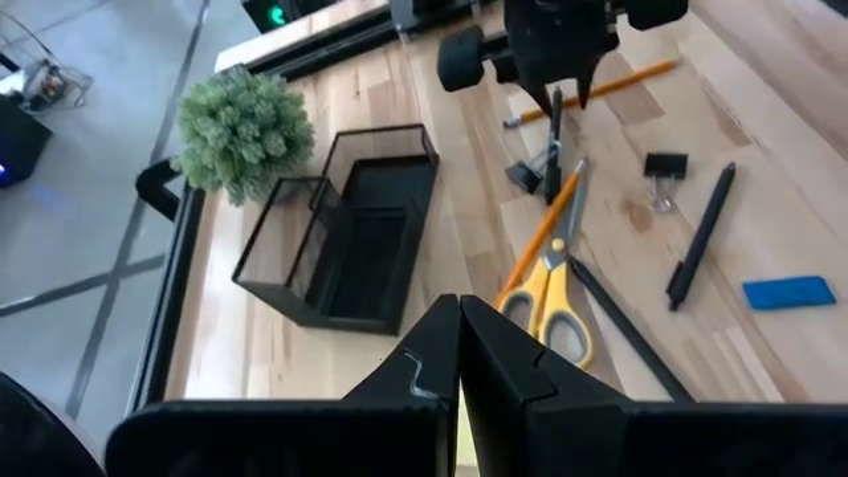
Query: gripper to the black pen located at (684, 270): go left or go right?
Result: Right.
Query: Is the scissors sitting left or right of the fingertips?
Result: Right.
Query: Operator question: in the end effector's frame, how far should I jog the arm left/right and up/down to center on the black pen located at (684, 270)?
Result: Right: 182 mm, down: 74 mm.
